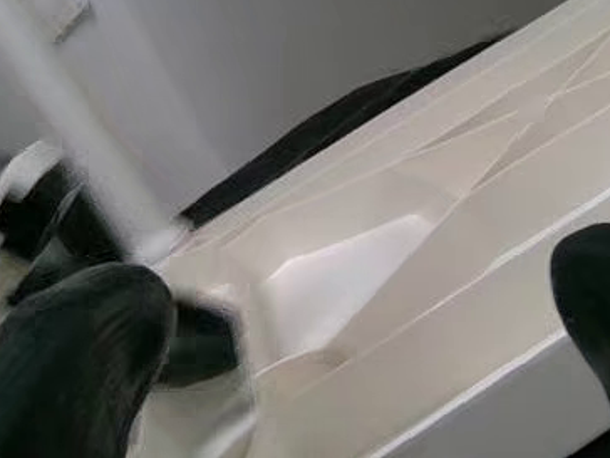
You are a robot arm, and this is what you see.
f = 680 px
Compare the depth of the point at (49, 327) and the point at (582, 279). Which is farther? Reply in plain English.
Of the point at (49, 327) and the point at (582, 279), the one with the larger depth is the point at (582, 279).
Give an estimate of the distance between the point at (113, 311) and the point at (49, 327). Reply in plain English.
Going straight from the point at (113, 311) to the point at (49, 327) covers 10 mm.
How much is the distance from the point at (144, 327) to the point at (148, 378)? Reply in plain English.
The distance from the point at (144, 327) to the point at (148, 378) is 7 mm.
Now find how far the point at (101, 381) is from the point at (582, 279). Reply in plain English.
The estimated distance from the point at (101, 381) to the point at (582, 279) is 65 mm.
